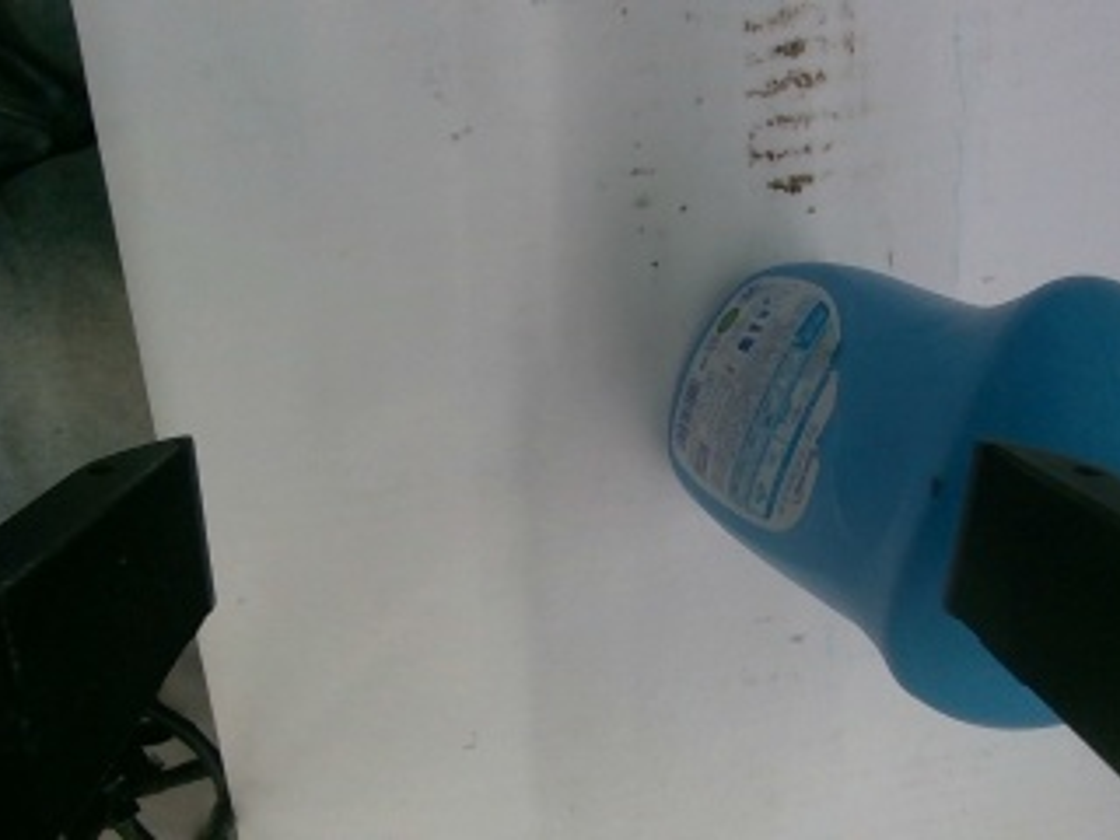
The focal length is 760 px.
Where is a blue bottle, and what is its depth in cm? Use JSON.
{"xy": [852, 376], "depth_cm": 17.4}
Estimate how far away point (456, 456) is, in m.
0.285
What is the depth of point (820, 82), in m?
0.266
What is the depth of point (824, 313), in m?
0.200
